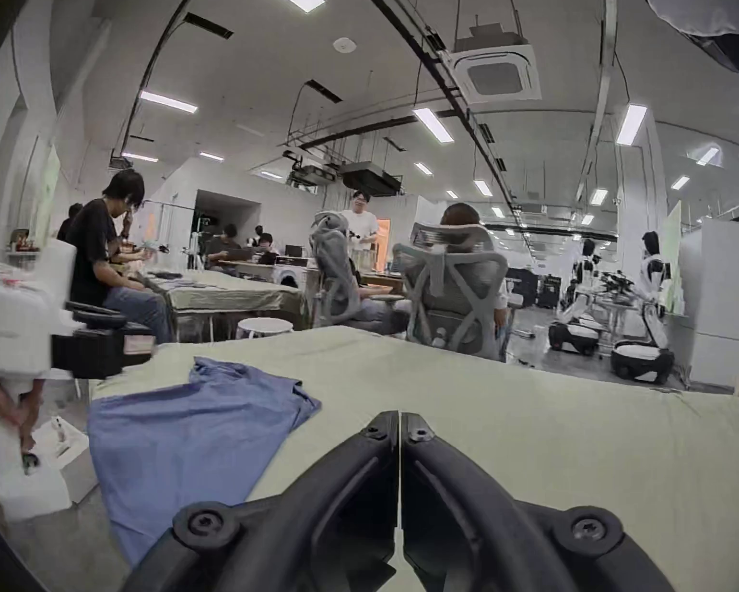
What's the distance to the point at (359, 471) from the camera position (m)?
0.07 meters
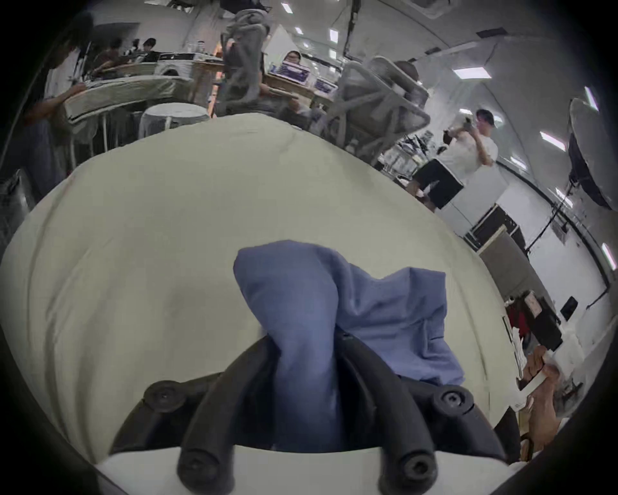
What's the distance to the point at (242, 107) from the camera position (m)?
0.90 meters
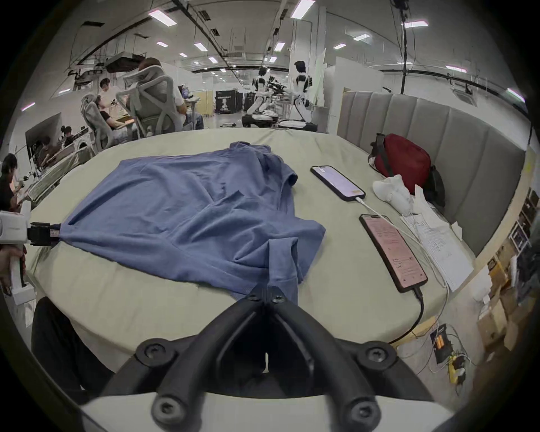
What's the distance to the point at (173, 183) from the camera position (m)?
0.31 meters
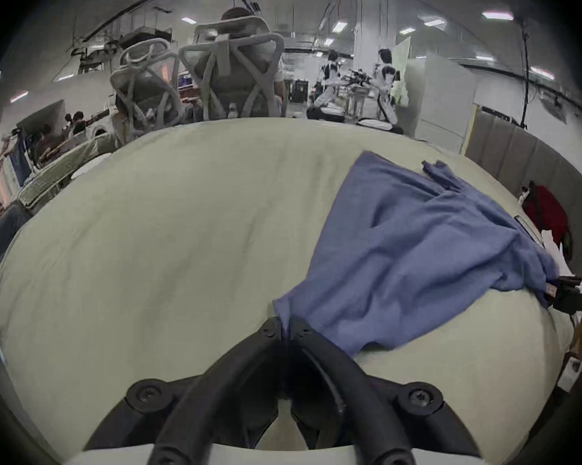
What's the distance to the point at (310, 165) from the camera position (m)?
0.32 meters
